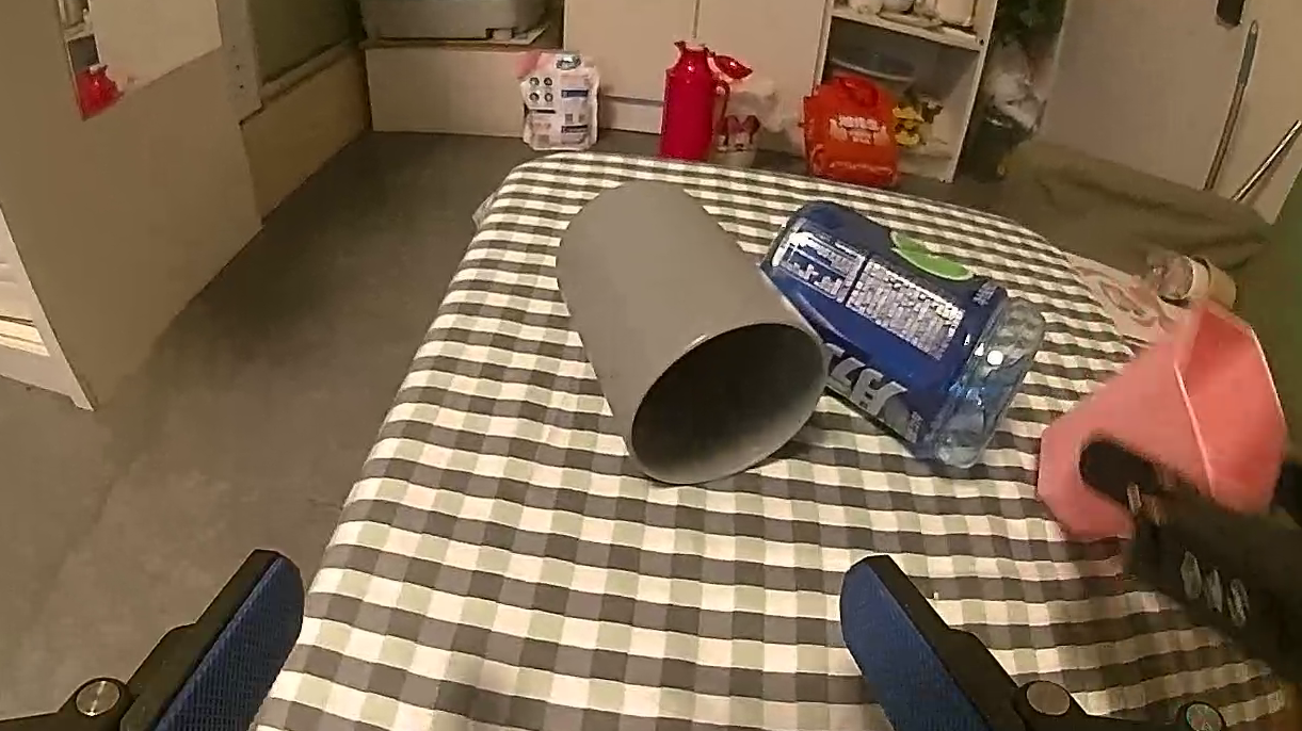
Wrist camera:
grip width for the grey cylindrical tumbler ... 6.2 centimeters
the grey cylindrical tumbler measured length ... 11.4 centimeters
